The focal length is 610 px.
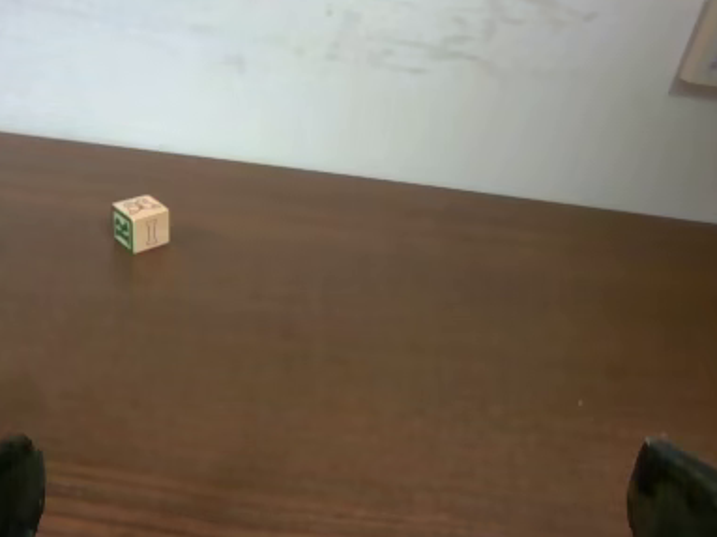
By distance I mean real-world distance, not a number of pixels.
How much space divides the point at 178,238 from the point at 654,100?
1.541ft

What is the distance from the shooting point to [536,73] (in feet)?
1.904

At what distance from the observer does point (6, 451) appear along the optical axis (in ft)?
0.277

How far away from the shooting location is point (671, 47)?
0.569 meters

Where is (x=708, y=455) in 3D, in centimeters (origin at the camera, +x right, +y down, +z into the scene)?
(20.1, 10.8, 36.0)

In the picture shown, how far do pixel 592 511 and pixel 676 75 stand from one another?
45.1 centimetres

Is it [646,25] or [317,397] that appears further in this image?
[646,25]

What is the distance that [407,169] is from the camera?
631mm

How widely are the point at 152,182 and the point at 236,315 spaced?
8.34 inches

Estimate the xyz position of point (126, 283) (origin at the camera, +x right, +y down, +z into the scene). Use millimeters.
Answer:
(-159, 10, 410)

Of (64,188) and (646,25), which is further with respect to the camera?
(646,25)

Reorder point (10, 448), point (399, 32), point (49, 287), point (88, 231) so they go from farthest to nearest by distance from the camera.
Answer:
point (399, 32), point (88, 231), point (49, 287), point (10, 448)

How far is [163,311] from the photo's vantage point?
39.0 cm

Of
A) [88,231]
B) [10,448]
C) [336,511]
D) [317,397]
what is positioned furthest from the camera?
[88,231]

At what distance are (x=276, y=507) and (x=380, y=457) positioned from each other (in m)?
0.062

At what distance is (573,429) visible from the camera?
35.9 centimetres

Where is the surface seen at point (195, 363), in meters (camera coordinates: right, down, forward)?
(-0.096, 0.056, 0.354)

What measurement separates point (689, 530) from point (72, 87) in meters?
0.629

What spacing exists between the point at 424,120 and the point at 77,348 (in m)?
0.393

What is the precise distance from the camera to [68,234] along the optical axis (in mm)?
449

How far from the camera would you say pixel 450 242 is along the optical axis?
53.7cm

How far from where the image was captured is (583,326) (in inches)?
17.94
